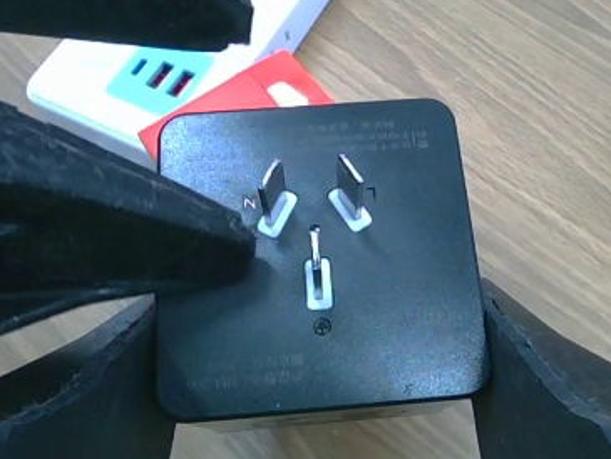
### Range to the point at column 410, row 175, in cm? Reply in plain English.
From the viewpoint of this photo, the point at column 410, row 175 is 12.8 centimeters away.

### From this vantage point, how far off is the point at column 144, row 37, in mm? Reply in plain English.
From the lens, the point at column 144, row 37 is about 143 millimeters away.

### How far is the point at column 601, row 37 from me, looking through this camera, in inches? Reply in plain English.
The distance from the camera to the point at column 601, row 37 is 11.3 inches.

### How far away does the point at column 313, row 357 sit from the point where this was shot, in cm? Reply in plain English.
The depth of the point at column 313, row 357 is 11.9 centimeters.

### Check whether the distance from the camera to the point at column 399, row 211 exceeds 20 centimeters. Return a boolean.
false

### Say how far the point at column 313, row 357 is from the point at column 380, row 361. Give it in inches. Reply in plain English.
As the crow flies, the point at column 313, row 357 to the point at column 380, row 361 is 0.5 inches.

